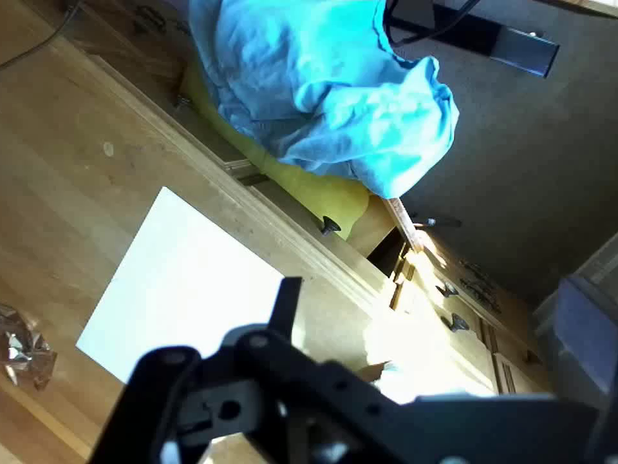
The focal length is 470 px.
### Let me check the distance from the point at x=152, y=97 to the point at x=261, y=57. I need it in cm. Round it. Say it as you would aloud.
twenty-two centimetres

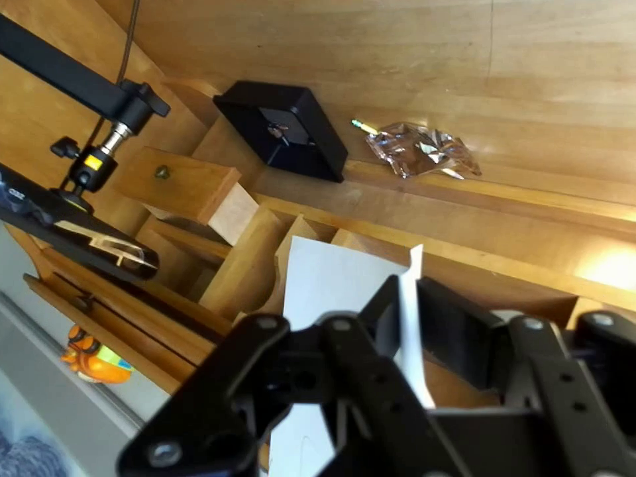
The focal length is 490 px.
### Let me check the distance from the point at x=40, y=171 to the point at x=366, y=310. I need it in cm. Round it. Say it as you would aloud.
seventy-two centimetres

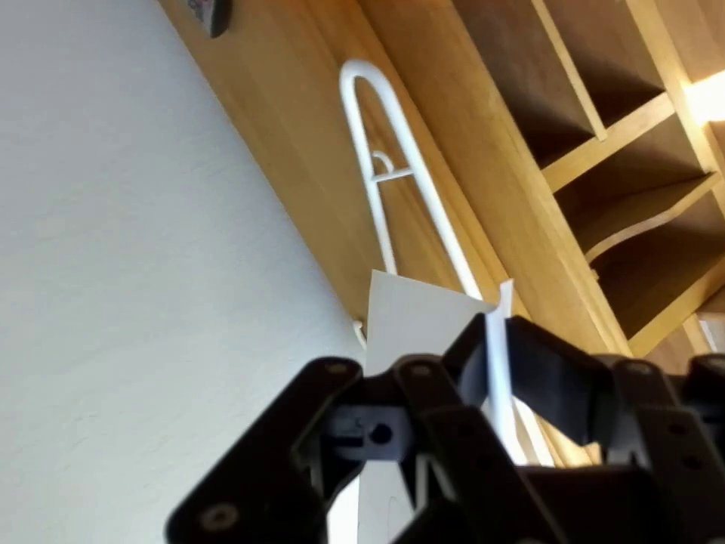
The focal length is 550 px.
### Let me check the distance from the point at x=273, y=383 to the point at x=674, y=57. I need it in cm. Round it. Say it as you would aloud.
fifty-one centimetres

